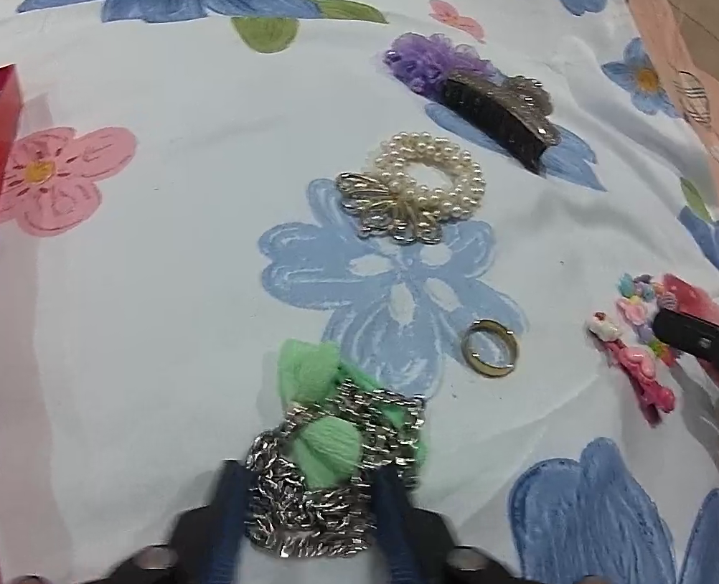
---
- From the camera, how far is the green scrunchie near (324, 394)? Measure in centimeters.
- 12.8 cm
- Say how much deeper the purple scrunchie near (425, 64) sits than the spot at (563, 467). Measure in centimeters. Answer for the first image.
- 16.9 cm
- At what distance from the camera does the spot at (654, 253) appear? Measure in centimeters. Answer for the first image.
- 27.3 cm
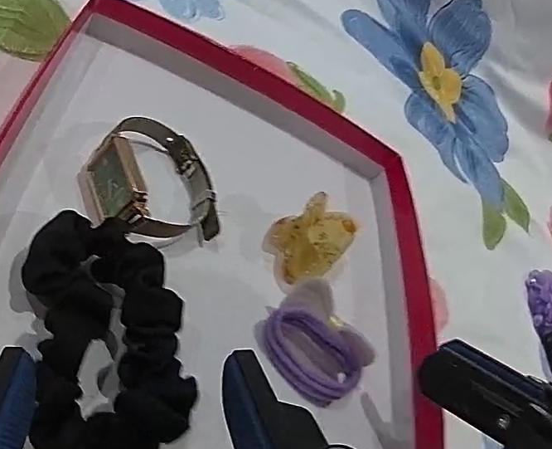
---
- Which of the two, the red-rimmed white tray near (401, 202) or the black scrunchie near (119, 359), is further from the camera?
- The red-rimmed white tray
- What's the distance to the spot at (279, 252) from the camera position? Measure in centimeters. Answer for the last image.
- 24.6 cm
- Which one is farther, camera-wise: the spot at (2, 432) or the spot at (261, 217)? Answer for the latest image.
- The spot at (261, 217)
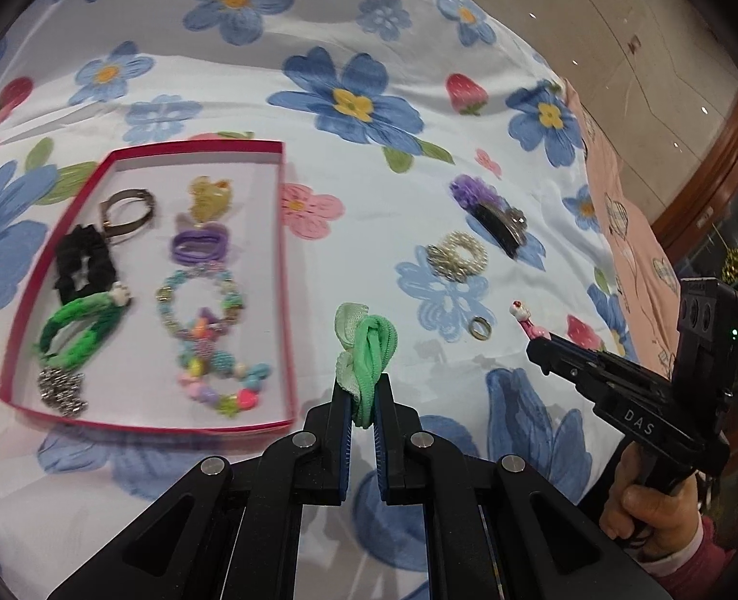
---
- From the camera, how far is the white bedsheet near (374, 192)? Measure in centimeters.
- 32.2 cm
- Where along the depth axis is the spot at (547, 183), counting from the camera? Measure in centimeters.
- 59.1 cm
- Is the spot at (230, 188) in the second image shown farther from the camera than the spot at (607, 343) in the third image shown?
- Nope
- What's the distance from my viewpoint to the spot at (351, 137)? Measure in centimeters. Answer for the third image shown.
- 37.1 cm
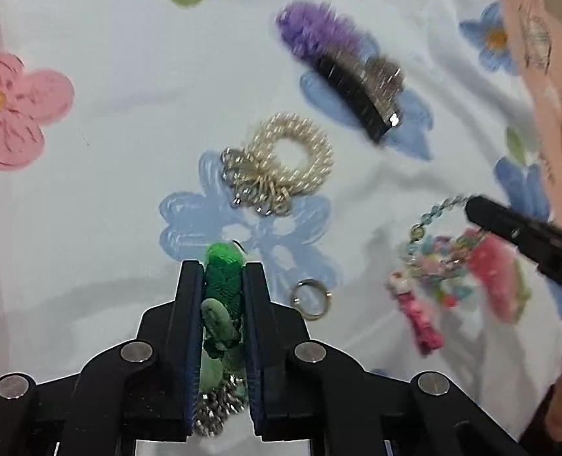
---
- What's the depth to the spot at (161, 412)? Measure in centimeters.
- 6.9 cm
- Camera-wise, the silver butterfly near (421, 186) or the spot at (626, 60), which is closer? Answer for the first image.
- The silver butterfly near (421, 186)
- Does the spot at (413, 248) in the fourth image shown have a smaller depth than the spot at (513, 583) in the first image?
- Nope
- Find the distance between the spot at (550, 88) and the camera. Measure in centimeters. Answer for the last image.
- 86.3 cm
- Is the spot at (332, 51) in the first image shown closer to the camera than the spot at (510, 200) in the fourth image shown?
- Yep
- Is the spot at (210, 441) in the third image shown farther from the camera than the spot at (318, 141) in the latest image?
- Nope
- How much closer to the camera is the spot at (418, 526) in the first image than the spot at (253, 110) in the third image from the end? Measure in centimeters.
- 20.9 cm
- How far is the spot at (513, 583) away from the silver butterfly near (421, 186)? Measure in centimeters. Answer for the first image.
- 17.7 cm
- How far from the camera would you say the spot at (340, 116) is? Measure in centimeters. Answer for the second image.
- 30.8 cm
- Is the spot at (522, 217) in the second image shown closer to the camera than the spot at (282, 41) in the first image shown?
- Nope
